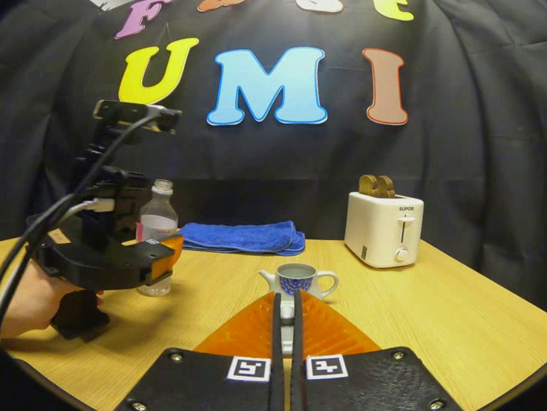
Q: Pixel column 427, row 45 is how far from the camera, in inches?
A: 21.9 inches
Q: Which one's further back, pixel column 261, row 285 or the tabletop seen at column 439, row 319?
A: pixel column 261, row 285
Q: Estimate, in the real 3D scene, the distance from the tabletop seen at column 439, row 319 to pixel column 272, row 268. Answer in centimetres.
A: 34.1 centimetres
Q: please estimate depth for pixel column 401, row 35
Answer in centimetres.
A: 56.3 centimetres
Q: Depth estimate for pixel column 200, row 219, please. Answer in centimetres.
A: 72.0 centimetres
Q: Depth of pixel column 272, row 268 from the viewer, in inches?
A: 19.0 inches
